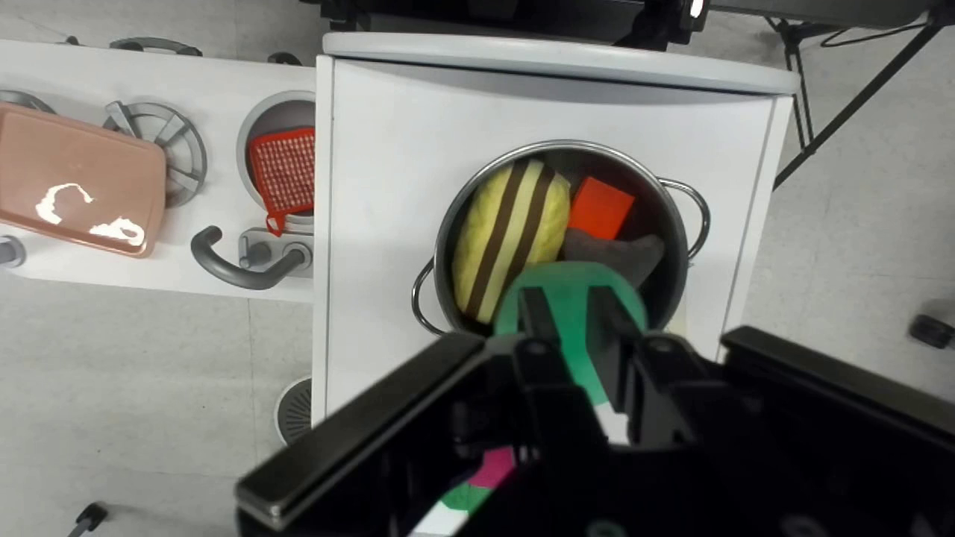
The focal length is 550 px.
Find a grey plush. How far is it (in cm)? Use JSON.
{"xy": [615, 253], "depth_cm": 27.0}
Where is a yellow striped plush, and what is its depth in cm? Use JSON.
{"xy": [515, 238], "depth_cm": 26.8}
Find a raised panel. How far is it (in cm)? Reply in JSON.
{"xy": [559, 63], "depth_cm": 24.4}
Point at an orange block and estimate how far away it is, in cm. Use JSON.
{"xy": [600, 209], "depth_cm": 29.1}
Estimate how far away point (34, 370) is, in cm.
125.9
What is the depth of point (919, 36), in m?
0.76
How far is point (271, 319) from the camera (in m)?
1.20
